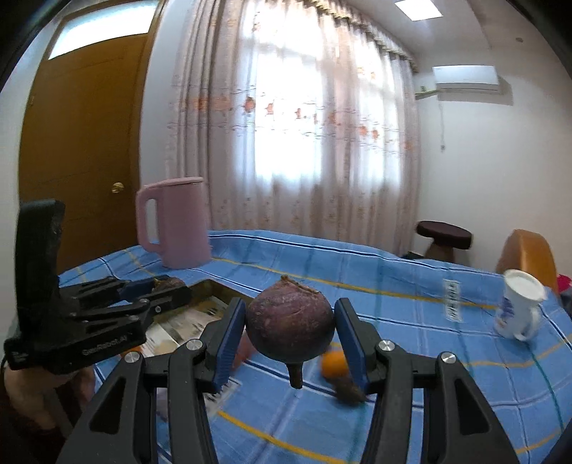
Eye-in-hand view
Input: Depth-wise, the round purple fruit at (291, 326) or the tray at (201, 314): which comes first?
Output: round purple fruit
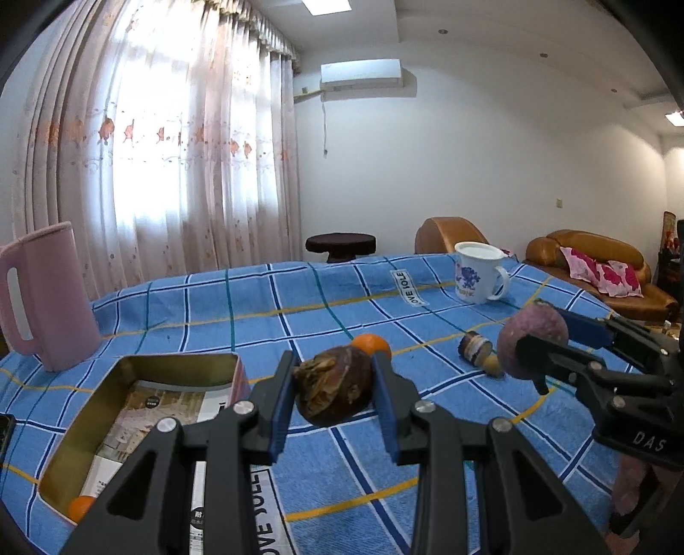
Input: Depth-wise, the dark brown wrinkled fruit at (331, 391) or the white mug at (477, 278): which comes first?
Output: dark brown wrinkled fruit
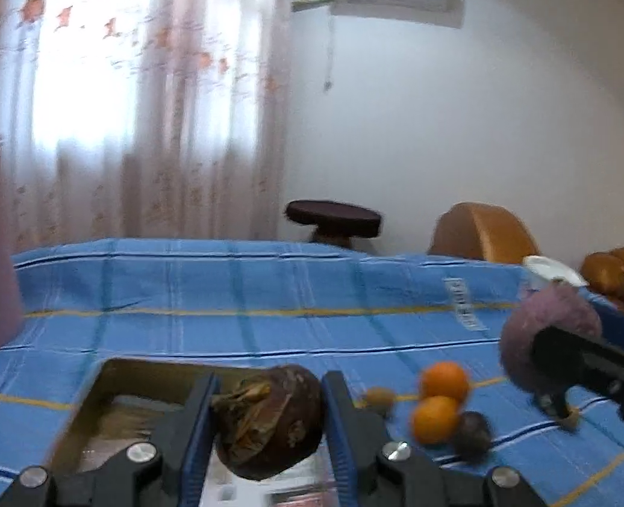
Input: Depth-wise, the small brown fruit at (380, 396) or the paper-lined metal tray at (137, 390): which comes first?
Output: paper-lined metal tray
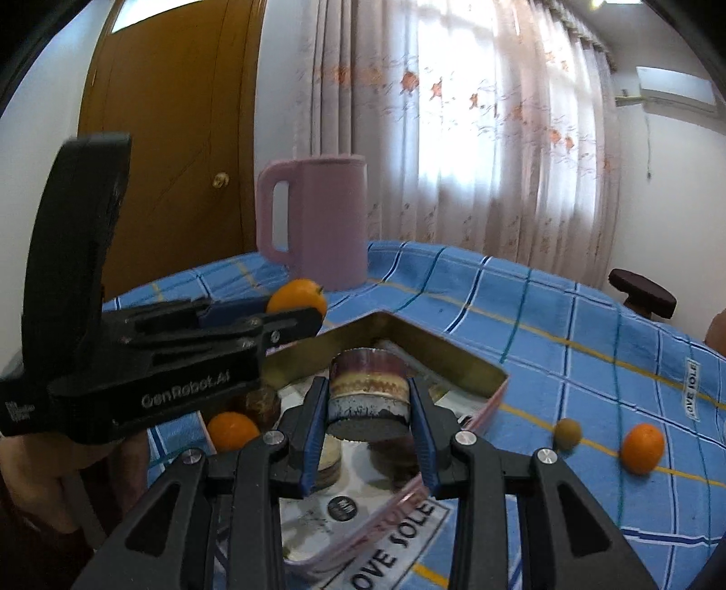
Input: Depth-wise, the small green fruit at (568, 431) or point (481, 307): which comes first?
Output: small green fruit at (568, 431)
